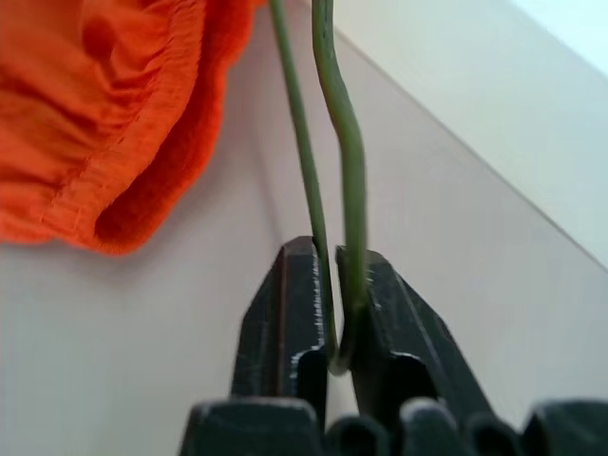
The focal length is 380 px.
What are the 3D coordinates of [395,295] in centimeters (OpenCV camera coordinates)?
(1.8, 1.3, 6.9)

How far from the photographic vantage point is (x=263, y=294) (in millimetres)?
69

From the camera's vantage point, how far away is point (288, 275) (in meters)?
0.072

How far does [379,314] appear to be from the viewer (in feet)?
0.214

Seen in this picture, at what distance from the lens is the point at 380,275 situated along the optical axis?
7.3cm

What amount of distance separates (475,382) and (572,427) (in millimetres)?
13

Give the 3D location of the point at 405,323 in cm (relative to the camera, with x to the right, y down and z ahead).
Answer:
(1.8, 1.7, 6.5)

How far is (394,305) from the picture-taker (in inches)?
2.66

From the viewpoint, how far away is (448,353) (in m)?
0.062

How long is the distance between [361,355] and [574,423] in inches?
1.24

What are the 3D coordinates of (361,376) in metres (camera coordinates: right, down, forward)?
(0.011, 0.028, 0.069)

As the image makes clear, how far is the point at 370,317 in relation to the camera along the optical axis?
0.066m

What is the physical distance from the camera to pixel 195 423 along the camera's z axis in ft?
0.159

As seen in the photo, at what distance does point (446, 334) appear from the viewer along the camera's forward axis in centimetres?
6.5
